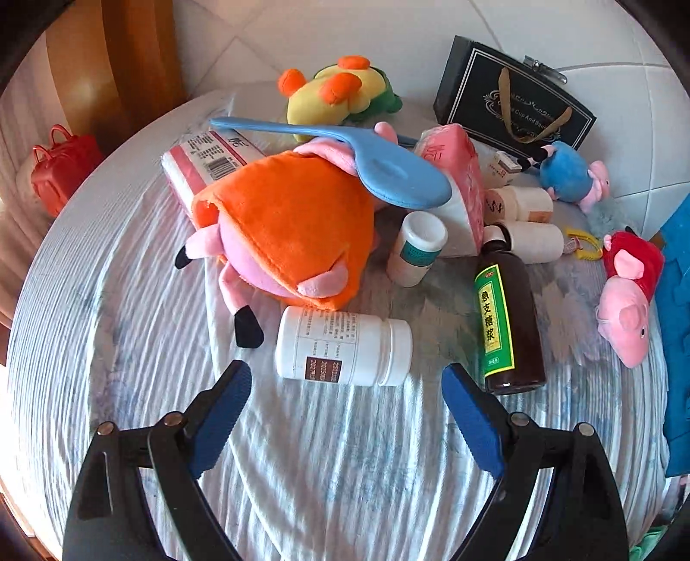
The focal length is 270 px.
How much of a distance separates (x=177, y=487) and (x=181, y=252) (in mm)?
166

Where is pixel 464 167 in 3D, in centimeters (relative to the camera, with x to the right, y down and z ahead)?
(9.5, -9.8, 17.8)

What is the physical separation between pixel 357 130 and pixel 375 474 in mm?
262

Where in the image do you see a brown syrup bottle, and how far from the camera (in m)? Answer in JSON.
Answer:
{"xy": [509, 315], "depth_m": 0.165}

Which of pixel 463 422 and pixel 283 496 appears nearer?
pixel 463 422

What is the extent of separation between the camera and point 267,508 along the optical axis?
0.415ft

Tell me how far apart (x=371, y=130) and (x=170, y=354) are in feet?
0.81

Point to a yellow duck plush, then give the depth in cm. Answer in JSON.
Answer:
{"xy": [341, 95], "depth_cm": 24.1}

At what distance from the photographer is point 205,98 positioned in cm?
38.0

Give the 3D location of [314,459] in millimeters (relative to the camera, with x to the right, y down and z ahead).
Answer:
(-19, 111, 149)

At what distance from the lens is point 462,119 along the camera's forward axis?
0.35 metres

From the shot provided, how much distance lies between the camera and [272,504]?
129 mm

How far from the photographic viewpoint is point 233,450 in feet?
0.47

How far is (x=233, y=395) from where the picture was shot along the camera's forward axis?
0.09m

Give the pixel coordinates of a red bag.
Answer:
[61,173]

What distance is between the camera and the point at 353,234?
0.16m

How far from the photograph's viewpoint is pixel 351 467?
14.9cm

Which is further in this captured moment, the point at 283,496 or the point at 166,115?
the point at 166,115

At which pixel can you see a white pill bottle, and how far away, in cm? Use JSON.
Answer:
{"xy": [343, 345], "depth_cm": 14.3}

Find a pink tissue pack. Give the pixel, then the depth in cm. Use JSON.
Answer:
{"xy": [457, 191], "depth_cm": 17.0}

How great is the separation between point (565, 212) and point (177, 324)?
0.55 meters

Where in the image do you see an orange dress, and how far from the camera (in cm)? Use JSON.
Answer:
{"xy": [280, 229], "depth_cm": 13.8}

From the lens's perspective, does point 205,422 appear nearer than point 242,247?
Yes
